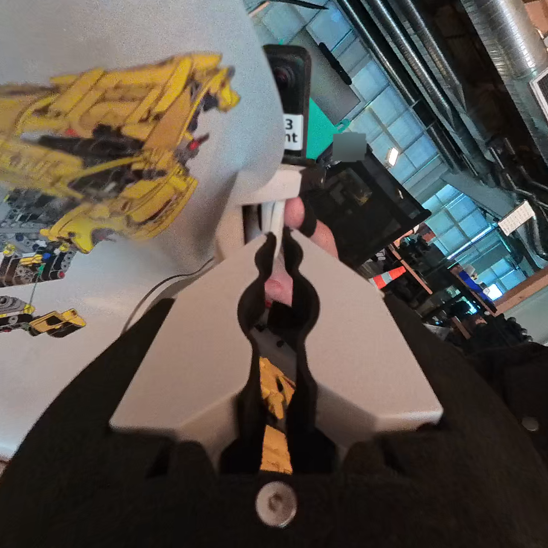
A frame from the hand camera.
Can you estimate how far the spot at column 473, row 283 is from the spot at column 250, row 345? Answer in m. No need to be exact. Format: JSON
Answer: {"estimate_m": 5.2}
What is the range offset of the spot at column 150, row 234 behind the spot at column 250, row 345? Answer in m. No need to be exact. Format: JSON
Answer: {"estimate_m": 0.1}
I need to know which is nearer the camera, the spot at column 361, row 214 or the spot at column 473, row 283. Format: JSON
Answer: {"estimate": "spot at column 361, row 214"}
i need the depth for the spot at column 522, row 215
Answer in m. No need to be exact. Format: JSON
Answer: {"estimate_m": 3.4}
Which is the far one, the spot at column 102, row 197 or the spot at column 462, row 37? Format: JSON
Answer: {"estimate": "spot at column 462, row 37"}
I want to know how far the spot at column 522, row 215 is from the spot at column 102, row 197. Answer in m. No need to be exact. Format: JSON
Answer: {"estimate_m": 4.1}
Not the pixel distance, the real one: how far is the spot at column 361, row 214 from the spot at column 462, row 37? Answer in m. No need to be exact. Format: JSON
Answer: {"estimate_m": 5.0}
